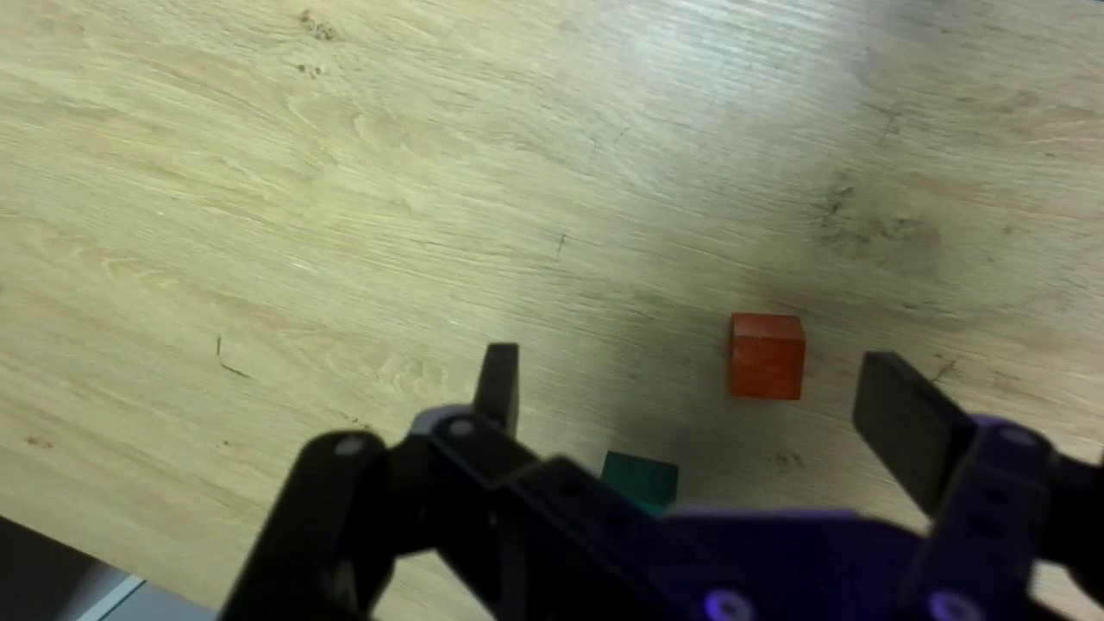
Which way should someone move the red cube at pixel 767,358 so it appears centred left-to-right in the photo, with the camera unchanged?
left

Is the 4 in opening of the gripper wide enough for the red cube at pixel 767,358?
yes

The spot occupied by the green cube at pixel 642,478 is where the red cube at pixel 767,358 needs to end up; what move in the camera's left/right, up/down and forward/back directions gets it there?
2.4 in left / 3.3 in down / 2.4 in forward

